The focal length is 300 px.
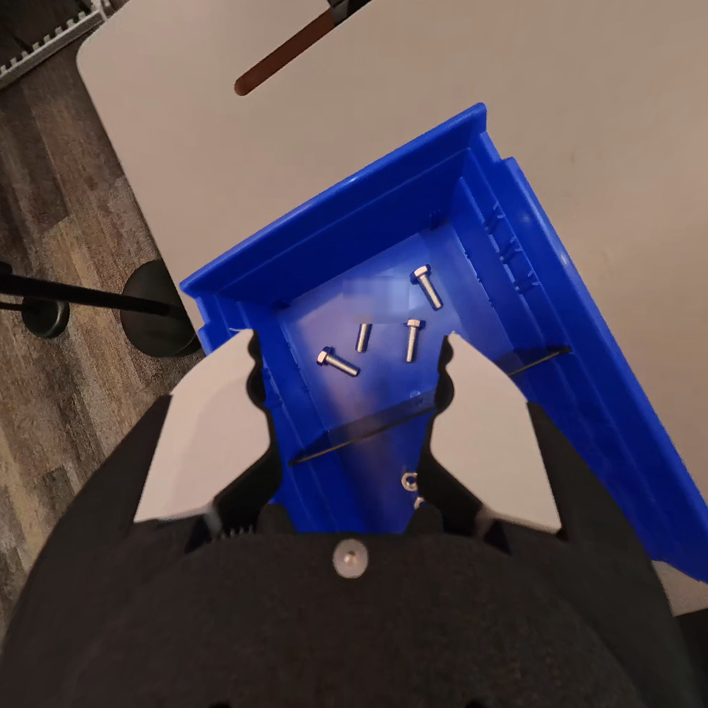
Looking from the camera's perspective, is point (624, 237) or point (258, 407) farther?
point (624, 237)

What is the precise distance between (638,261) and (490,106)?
0.176 m

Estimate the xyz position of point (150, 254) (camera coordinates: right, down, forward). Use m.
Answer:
(-0.832, -0.406, 1.213)

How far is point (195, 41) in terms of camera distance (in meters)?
0.311

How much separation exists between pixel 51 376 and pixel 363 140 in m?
1.774

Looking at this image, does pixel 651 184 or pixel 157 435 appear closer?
pixel 157 435

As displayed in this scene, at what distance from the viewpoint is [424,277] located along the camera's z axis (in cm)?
25.2

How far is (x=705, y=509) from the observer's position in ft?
0.463

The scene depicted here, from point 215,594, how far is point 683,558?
250mm

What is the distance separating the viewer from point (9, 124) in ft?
4.467

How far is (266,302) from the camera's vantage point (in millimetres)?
271

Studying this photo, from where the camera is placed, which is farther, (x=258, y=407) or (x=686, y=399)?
(x=686, y=399)

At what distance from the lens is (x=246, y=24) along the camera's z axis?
299mm

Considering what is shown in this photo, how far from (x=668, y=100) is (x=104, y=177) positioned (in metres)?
1.739

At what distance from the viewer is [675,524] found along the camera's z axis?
160 millimetres

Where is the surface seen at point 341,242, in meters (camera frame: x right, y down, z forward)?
(-0.010, -0.086, 0.228)

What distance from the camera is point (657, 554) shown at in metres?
0.187

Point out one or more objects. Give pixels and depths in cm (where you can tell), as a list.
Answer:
- black divider (367, 429)
- blue bin (344, 207): 19.2 cm
